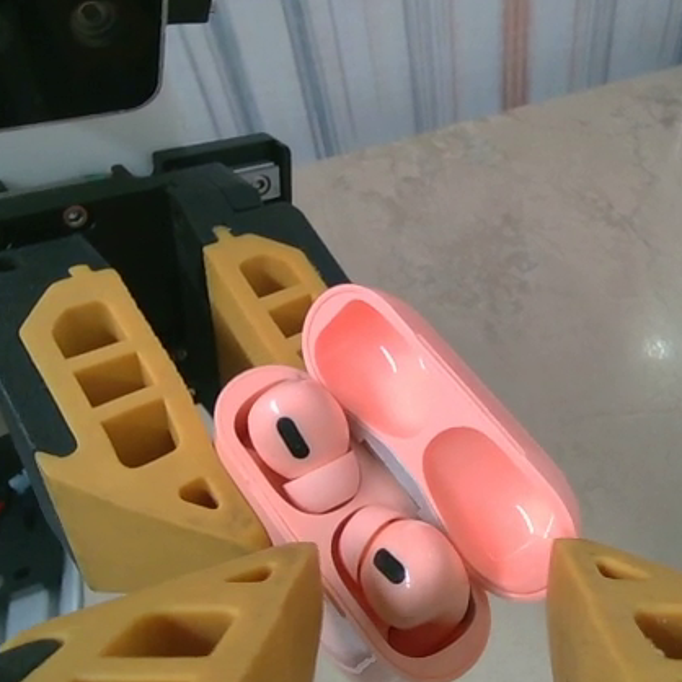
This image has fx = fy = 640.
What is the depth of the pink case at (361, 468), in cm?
10.6
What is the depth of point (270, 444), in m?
0.10
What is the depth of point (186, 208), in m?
0.14
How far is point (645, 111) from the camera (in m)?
0.65
